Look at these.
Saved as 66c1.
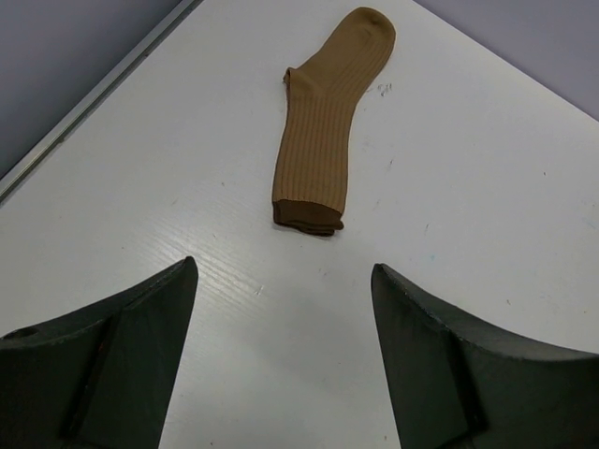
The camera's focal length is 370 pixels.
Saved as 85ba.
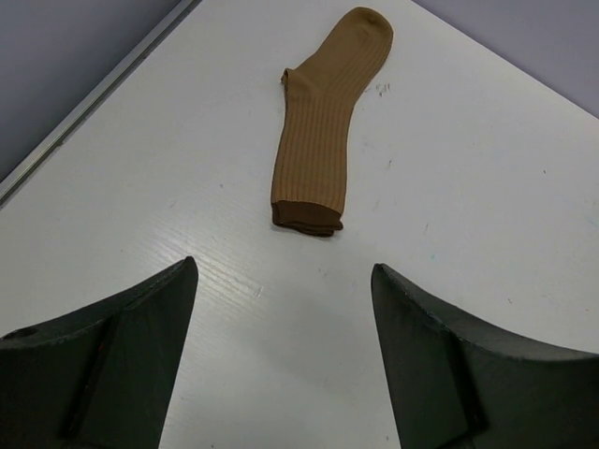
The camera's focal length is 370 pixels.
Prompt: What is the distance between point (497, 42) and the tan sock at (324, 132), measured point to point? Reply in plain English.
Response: The distance is about 32.0 centimeters.

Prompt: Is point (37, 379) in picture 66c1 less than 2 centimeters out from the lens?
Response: No.

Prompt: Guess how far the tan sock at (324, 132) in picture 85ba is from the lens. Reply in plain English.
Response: It's about 42.0 centimeters away.

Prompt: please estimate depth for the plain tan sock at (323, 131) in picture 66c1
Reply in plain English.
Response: 42.0 centimeters from the camera.

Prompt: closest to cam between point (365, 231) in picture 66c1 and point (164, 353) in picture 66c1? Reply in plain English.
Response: Point (164, 353) in picture 66c1 is closest.

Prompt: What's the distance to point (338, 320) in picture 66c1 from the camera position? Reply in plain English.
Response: It's about 36.7 centimeters away.

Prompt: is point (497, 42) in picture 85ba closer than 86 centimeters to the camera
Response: Yes.

